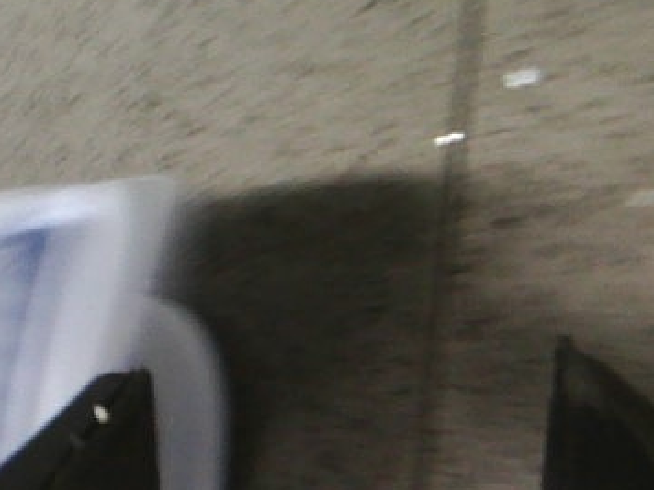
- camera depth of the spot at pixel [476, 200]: 0.195 meters
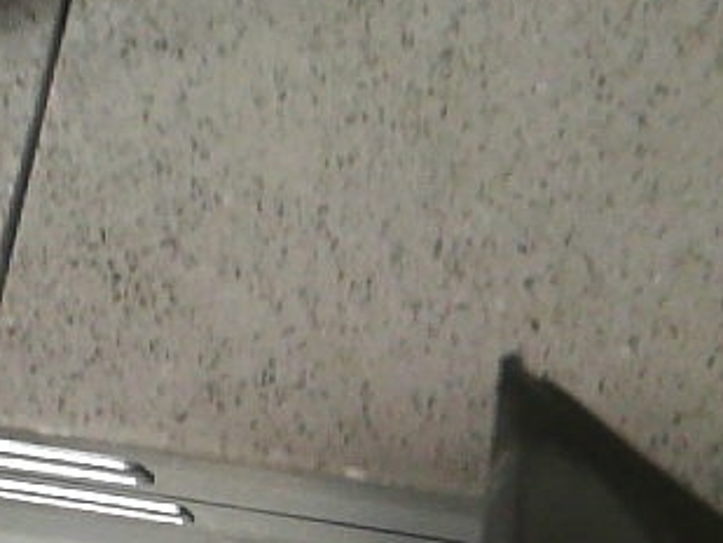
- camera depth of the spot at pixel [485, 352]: 0.295 meters
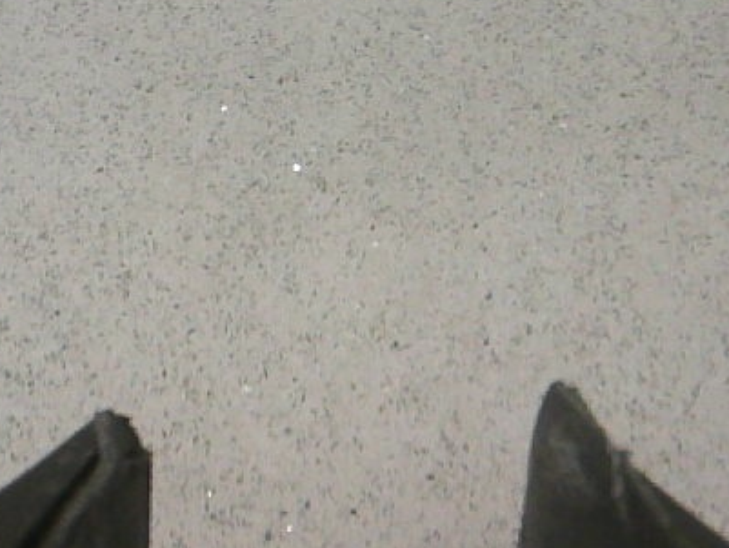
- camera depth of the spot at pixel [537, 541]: 0.114 meters
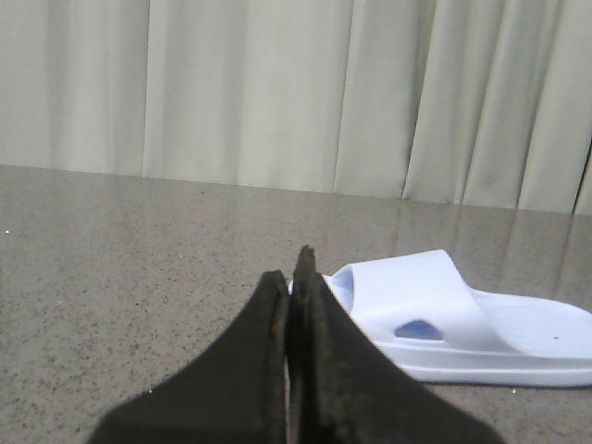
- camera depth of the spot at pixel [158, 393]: 0.063 meters
